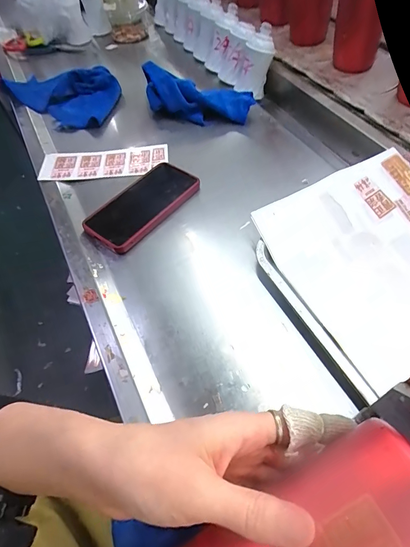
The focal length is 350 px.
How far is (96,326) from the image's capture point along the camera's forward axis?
15.70 inches

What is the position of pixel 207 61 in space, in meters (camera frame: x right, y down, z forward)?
(0.005, -0.474, 0.771)

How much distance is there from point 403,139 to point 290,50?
1.234 ft

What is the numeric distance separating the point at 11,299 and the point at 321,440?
1.226 m

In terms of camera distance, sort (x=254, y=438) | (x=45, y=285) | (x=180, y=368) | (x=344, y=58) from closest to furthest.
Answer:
(x=254, y=438) → (x=180, y=368) → (x=344, y=58) → (x=45, y=285)

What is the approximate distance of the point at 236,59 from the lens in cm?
71.4

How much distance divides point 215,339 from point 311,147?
457mm

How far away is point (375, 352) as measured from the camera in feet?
1.381

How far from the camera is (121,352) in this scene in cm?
38.2

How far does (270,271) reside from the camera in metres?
0.407

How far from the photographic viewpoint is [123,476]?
0.620 feet

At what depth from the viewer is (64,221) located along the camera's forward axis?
0.501 meters

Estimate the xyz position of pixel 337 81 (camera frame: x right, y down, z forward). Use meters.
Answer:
(0.247, -0.357, 0.634)

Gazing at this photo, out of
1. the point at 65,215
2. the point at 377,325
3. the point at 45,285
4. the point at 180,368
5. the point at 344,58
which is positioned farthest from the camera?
the point at 45,285

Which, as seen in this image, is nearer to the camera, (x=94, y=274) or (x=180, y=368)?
(x=180, y=368)

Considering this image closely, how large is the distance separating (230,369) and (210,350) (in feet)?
0.100

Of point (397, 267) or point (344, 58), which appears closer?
point (397, 267)

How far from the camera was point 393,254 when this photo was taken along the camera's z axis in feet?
1.417

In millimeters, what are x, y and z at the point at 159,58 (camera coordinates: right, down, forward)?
(-127, -604, 972)

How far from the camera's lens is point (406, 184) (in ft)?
1.501

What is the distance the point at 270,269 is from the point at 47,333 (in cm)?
104.3

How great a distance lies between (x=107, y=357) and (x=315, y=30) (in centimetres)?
77.9

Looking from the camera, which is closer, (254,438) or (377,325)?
(254,438)
